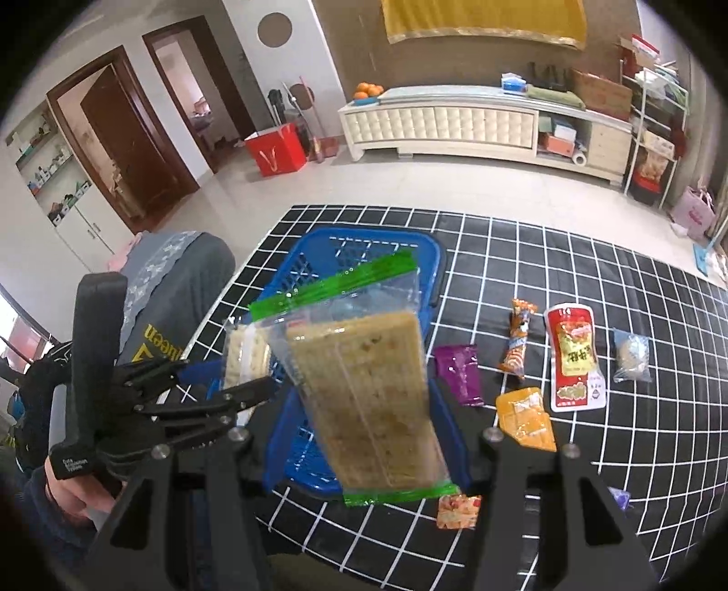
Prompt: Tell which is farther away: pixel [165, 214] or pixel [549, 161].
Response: pixel [165, 214]

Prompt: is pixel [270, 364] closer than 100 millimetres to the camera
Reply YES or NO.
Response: NO.

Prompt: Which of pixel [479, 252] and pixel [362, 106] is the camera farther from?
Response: pixel [362, 106]

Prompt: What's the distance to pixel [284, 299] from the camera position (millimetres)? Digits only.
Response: 105

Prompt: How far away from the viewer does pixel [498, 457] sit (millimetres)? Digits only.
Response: 63

